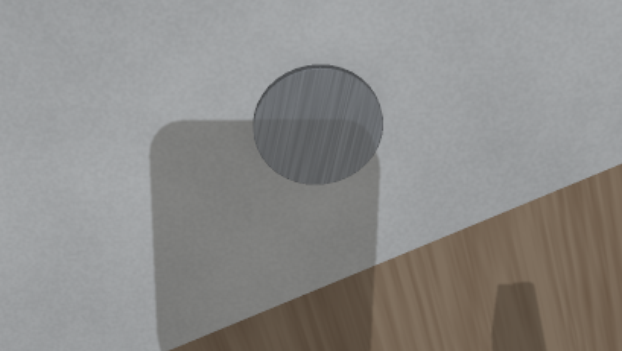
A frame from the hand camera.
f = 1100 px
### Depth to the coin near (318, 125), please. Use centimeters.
approximately 18.7 centimeters

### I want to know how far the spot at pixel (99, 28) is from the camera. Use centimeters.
approximately 17.8 centimeters

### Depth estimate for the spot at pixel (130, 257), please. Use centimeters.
approximately 19.9 centimeters

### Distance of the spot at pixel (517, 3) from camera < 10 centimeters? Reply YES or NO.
NO

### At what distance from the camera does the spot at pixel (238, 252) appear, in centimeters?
approximately 20.1 centimeters

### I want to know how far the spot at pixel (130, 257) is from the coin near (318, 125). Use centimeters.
approximately 4.3 centimeters

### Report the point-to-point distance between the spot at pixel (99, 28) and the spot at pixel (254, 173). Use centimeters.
approximately 3.8 centimeters

